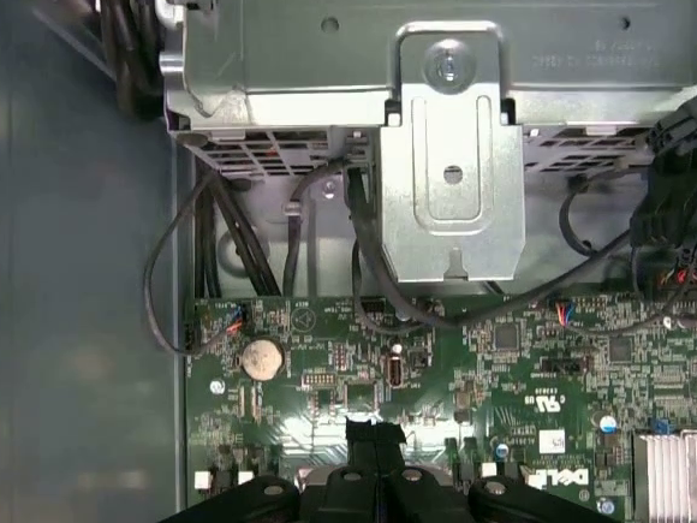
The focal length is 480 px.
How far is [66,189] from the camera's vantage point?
0.15 meters

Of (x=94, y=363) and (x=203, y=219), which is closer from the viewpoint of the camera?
(x=94, y=363)

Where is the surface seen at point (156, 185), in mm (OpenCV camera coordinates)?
(-89, -35, 219)

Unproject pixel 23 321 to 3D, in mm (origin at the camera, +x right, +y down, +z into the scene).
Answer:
(-89, 16, 128)

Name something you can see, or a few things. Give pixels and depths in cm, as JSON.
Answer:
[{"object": "finned heatsink", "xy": [683, 475], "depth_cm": 23.5}, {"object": "silver metal bracket", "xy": [452, 170], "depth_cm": 16.2}]

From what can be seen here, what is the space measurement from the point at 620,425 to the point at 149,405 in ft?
0.76

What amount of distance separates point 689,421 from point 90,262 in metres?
0.29

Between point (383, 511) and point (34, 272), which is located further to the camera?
point (34, 272)

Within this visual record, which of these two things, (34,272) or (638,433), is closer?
(34,272)

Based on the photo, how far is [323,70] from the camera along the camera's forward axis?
0.16 metres

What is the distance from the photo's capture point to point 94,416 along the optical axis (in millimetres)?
163

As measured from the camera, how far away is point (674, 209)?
17.6 cm

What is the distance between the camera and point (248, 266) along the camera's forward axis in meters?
0.25

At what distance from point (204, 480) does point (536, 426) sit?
0.17m

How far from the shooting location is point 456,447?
0.24m

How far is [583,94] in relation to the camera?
165 mm

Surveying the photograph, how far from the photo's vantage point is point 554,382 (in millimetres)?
244

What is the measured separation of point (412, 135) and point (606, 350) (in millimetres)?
164
